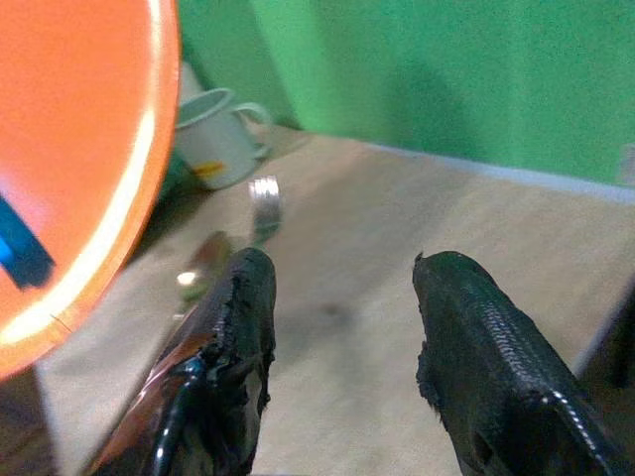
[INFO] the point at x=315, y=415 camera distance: 19.6 centimetres
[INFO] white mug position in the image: x=213, y=135
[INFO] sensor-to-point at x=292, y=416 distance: 20.0 centimetres
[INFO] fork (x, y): x=265, y=198
